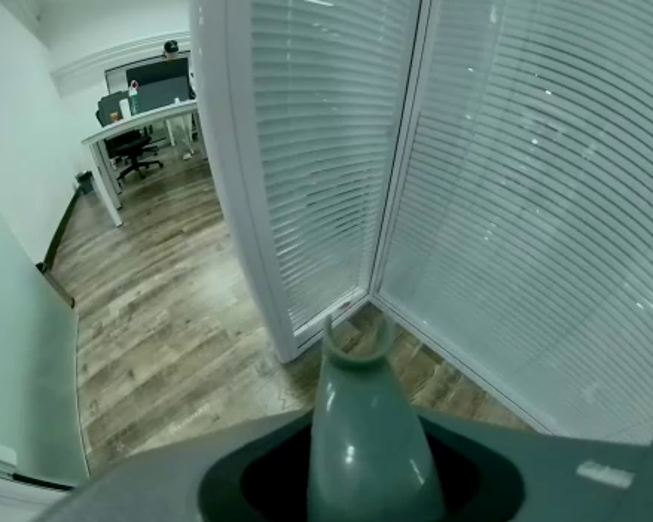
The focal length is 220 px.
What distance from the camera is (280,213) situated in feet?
1.607

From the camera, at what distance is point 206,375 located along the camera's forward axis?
0.736 m

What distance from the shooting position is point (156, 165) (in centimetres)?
308.6

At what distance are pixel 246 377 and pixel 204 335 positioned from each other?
28.5cm

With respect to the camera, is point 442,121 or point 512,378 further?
point 512,378

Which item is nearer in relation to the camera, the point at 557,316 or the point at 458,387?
the point at 557,316

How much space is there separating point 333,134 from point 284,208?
19.4cm

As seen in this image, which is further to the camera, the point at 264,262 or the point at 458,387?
the point at 458,387

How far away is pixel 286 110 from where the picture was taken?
0.375m

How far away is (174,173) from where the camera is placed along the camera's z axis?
2.648 meters

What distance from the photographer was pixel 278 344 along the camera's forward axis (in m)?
0.694

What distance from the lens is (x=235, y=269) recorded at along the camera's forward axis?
119.2 cm

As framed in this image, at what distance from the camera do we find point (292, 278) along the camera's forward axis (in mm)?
622

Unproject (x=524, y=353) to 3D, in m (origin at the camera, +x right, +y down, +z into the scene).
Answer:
(0.642, 0.279, 0.526)

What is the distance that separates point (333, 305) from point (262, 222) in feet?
1.768

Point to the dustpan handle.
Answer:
(368, 457)

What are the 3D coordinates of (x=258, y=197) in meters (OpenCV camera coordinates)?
(-0.123, -0.117, 0.404)

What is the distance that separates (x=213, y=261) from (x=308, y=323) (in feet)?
2.512
